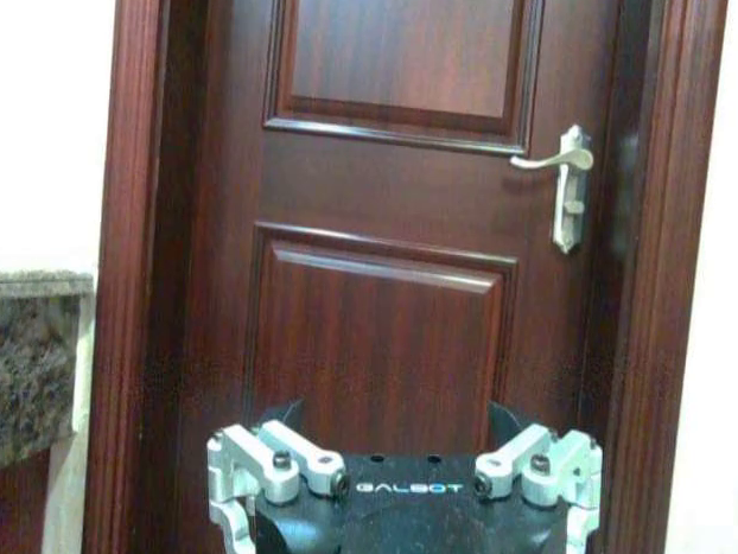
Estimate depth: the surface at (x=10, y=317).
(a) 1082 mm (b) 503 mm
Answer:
b
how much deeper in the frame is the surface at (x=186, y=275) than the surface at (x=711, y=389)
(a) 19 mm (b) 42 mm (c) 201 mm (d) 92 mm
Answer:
c
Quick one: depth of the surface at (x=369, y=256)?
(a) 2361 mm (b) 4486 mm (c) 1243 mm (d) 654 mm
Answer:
d
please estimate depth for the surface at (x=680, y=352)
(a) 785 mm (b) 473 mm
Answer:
b
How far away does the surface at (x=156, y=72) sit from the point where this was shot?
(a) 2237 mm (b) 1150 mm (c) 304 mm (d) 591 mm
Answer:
d
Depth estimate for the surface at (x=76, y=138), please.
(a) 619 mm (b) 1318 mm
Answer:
a
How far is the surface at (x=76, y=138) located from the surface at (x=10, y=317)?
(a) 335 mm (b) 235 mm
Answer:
b
